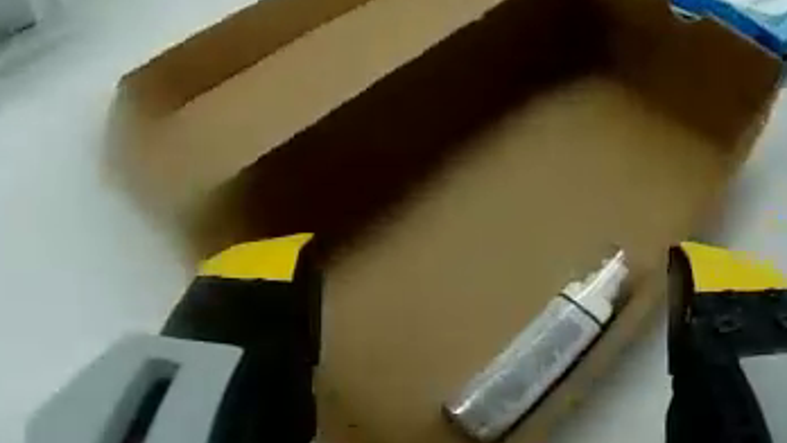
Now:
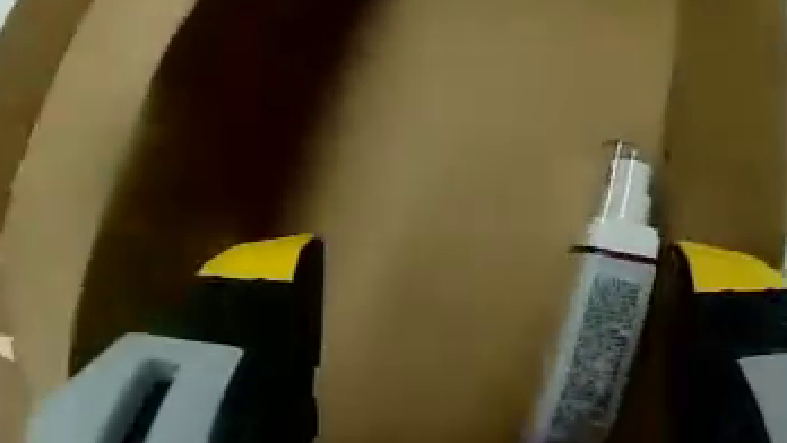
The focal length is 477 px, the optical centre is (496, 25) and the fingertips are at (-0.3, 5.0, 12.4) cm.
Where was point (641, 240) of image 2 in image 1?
[600, 308]
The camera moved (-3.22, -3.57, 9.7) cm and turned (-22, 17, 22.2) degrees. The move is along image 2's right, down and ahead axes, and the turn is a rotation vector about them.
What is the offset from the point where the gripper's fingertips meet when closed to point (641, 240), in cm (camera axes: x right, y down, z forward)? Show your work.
Same point in image 1: (600, 308)
Lens distortion: too large to triangulate
Estimated depth ≈ 13.9 cm
Right of the camera ≈ 4.7 cm
Down from the camera ≈ 7.0 cm
From the fingertips = (right, down, depth) - fingertips = (4.7, 7.0, 13.9) - (-0.3, 5.0, 12.4) = (5.0, 2.0, 1.5) cm
Between the fingers? no
